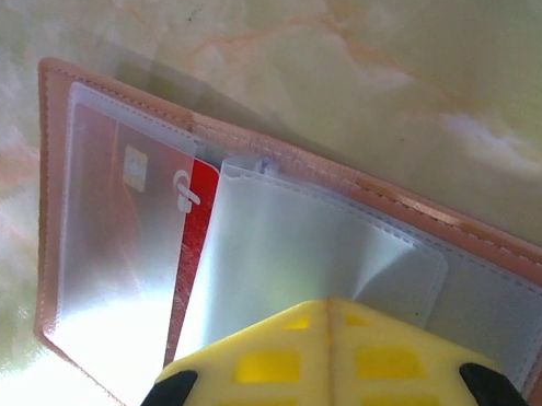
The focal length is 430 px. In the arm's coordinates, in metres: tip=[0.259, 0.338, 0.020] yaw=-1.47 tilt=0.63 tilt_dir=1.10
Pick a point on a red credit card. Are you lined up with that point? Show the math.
Red credit card: at (196, 198)
Where the gripper would land, going straight down: (342, 307)
Offset right in the picture ≈ -0.037 m
Offset up in the picture ≈ 0.024 m
Picture right, in the arm's axes = (cos(yaw), sin(yaw)) = (cos(-1.47), sin(-1.47)) = (0.101, -0.995)
Picture up, in the arm's axes = (-sin(yaw), cos(yaw)) = (0.995, 0.101)
Move = offset right × picture right + offset up × picture up = -0.037 × (0.101, -0.995) + 0.024 × (0.995, 0.101) = (0.020, 0.039) m
New position = tip + move = (0.259, 0.338) + (0.020, 0.039) = (0.279, 0.377) m
Distance to move = √(0.020² + 0.039²) = 0.044 m
Lined up (within 0.02 m)? 0.044 ≥ 0.02, so no
